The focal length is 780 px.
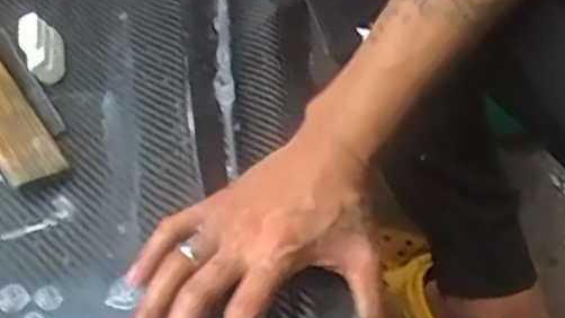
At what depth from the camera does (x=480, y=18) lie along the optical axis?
1.493 ft

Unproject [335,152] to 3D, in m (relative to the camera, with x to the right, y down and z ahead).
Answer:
(0.032, -0.004, 0.469)

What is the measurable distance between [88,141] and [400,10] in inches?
8.92

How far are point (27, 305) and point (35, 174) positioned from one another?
0.084 meters

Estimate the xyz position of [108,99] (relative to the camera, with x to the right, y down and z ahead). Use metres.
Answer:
(-0.124, -0.042, 0.571)

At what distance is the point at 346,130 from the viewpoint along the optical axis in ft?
1.544

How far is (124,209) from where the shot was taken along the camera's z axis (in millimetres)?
501

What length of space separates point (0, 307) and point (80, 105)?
0.157 meters

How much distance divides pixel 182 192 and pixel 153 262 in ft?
0.198

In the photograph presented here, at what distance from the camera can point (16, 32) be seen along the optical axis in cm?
60.0

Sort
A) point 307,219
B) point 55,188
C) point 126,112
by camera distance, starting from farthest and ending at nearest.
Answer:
point 126,112 → point 55,188 → point 307,219

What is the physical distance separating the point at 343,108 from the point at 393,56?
0.141 ft

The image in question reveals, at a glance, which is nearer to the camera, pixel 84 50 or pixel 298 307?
pixel 298 307

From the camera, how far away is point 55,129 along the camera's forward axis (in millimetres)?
542

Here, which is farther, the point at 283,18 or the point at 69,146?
the point at 283,18

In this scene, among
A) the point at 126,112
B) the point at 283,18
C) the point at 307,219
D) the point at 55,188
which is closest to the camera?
the point at 307,219

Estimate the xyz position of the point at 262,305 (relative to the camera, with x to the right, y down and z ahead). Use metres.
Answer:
(-0.010, 0.077, 0.416)

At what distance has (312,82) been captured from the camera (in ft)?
1.932

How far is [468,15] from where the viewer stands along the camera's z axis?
1.476 ft

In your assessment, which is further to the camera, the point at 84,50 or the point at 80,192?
the point at 84,50

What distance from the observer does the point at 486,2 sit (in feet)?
1.475

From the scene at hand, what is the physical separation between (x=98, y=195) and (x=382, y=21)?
0.209 metres

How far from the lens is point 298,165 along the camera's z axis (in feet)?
1.553
